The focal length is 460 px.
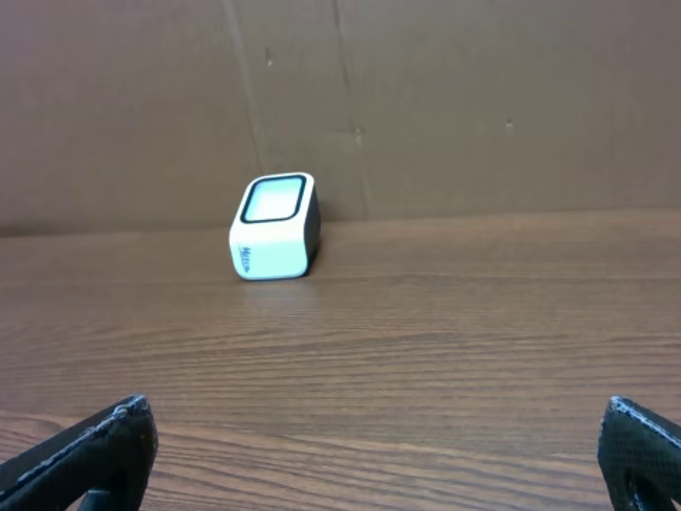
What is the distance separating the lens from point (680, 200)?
1.746ft

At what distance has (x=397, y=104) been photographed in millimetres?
581

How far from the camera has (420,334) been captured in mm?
407

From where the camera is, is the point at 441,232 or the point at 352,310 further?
the point at 441,232

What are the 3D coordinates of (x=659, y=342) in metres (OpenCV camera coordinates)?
(0.250, 0.069, 0.342)

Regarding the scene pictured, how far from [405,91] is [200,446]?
453 mm

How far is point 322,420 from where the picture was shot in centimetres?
33.8

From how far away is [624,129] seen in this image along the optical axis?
0.517m

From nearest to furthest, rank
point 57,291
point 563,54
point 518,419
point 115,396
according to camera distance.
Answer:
point 518,419
point 115,396
point 563,54
point 57,291

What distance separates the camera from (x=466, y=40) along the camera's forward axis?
52.5 cm

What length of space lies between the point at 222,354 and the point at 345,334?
4.53 inches

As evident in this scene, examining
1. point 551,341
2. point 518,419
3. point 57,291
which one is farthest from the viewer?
point 57,291

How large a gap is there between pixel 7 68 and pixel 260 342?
0.635 meters

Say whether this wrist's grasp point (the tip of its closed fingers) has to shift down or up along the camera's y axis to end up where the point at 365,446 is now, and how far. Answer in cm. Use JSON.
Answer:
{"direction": "down", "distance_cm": 9.4}

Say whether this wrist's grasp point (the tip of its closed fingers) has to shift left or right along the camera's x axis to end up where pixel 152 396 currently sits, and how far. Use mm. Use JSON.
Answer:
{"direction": "left", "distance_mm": 164}

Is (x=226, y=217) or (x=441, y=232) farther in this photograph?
(x=226, y=217)

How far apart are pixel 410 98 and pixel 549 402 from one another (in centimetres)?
40.3

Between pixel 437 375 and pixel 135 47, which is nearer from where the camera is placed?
pixel 437 375

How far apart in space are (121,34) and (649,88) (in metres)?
0.677

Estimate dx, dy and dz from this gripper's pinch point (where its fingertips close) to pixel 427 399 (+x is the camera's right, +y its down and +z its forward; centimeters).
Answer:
(5.8, 7.2, 24.2)

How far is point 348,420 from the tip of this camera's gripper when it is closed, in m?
0.253

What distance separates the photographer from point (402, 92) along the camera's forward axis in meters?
0.574

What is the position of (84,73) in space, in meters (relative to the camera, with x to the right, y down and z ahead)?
(-0.372, -0.266, 0.696)

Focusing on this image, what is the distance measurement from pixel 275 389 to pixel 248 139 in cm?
40.4

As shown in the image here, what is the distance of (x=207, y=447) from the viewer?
0.336m

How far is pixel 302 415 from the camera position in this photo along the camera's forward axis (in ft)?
1.135

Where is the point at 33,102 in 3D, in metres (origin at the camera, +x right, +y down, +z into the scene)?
(-0.476, -0.238, 0.747)
